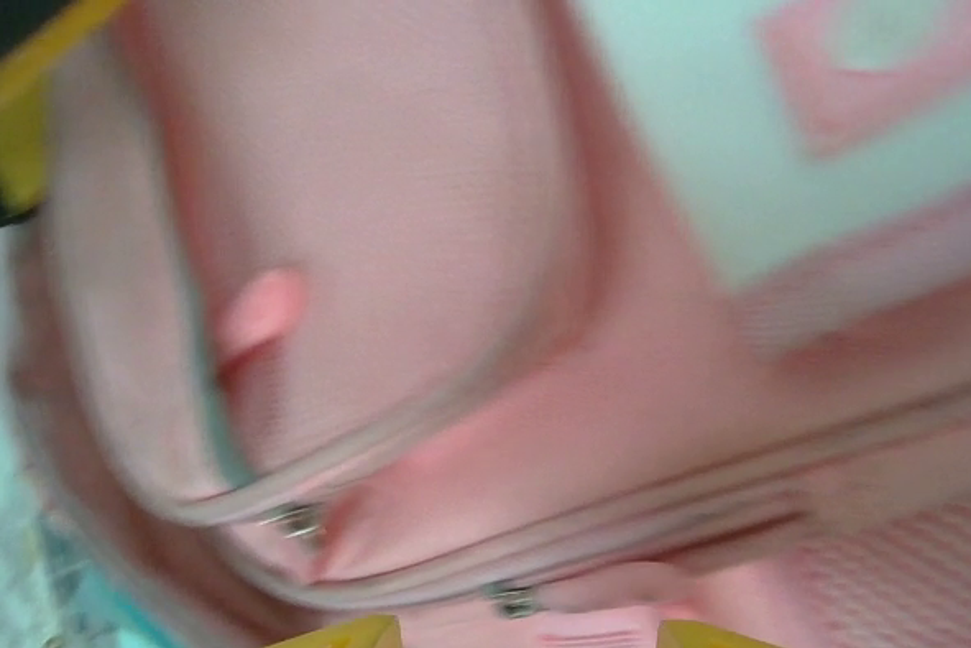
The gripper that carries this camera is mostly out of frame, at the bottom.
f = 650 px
Q: Tool tip moves 3 centimetres along its heading. Still short of the bag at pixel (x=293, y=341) afterwards? Answer yes or no.
A: Yes
Q: Left or right: where is the bag relative to the jaws?
A: Left
